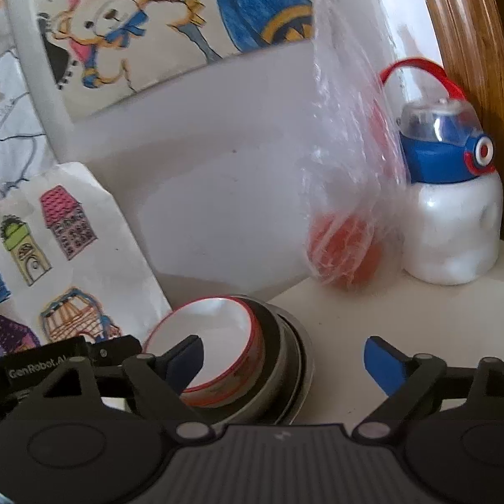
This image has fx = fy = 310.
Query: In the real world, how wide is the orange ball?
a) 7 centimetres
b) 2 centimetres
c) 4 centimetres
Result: a) 7 centimetres
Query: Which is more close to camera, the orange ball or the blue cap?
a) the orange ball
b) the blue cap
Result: b) the blue cap
